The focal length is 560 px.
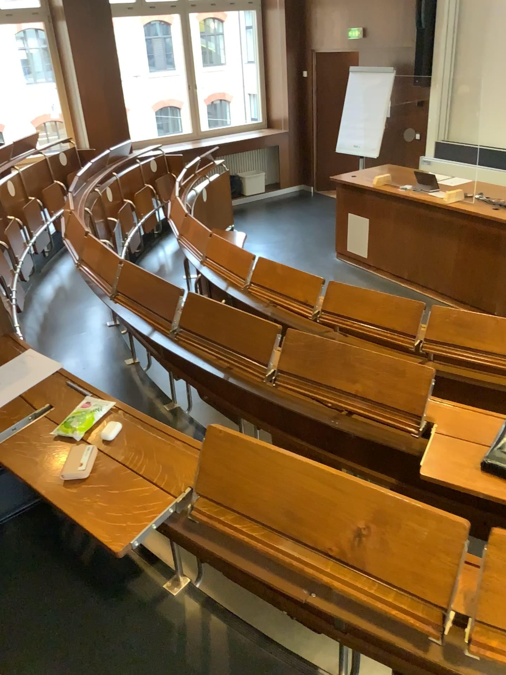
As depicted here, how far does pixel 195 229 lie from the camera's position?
13.3ft

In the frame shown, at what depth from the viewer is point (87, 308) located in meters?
4.64

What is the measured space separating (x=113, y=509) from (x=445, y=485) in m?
0.95

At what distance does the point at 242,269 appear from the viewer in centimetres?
345

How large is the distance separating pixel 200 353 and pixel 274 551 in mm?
1363

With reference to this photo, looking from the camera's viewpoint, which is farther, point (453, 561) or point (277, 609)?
point (277, 609)

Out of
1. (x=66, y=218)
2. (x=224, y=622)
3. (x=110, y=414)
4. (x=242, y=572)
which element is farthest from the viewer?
(x=66, y=218)

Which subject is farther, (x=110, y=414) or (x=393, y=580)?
(x=110, y=414)

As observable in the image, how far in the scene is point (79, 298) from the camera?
15.7 feet

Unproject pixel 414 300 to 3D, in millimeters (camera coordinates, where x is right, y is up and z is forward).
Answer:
(772, 141, 2682)

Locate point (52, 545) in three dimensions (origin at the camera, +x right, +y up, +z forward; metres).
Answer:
(-0.77, -0.83, 2.16)

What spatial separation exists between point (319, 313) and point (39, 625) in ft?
6.06

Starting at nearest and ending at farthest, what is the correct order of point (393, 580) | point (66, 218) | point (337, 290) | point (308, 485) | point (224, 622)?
point (393, 580)
point (308, 485)
point (224, 622)
point (337, 290)
point (66, 218)

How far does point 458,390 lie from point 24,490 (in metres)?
1.84

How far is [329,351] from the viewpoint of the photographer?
6.45ft

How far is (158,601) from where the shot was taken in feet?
6.31

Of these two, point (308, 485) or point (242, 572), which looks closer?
point (308, 485)

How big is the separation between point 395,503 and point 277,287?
2219mm

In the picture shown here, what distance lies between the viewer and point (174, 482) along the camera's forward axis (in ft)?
4.40

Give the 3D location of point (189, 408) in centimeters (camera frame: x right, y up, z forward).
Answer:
(-37, -47, 337)

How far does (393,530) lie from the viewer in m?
1.02

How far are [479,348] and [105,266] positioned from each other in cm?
192

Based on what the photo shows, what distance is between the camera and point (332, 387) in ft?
6.46
